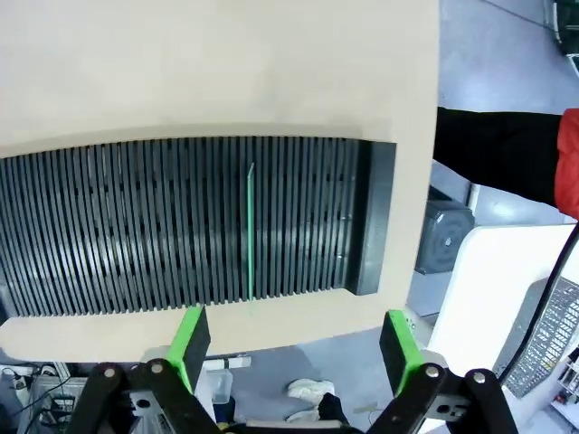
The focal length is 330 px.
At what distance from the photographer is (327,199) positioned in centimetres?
34.2

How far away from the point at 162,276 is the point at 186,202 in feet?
0.27

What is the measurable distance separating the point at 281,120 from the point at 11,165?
0.28 m

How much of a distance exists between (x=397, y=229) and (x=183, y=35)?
345 mm

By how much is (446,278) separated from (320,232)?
165.6 cm

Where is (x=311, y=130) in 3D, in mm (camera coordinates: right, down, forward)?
(25, -102, 335)

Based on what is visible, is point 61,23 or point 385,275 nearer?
point 61,23

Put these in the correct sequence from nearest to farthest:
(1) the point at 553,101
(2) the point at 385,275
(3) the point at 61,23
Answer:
(3) the point at 61,23 → (2) the point at 385,275 → (1) the point at 553,101

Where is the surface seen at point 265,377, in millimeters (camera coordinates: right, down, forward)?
(-125, 818, 1618)

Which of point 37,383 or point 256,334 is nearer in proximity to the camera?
point 256,334

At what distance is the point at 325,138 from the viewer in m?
0.32

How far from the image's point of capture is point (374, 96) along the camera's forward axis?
34.4 cm

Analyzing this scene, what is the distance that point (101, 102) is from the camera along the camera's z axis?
259 mm

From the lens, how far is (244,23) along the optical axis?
0.906ft

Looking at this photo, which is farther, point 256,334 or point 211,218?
point 256,334

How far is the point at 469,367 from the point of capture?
64.4 centimetres

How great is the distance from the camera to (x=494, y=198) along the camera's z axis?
170.1 centimetres

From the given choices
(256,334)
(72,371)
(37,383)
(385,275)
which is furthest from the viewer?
(72,371)

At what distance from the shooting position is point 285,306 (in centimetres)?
39.6

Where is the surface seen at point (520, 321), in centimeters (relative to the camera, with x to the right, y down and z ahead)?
(57.9, 23.8, 63.7)

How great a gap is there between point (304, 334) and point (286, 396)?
1.56 metres

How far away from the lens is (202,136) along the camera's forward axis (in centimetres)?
28.6

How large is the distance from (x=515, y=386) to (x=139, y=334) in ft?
2.85
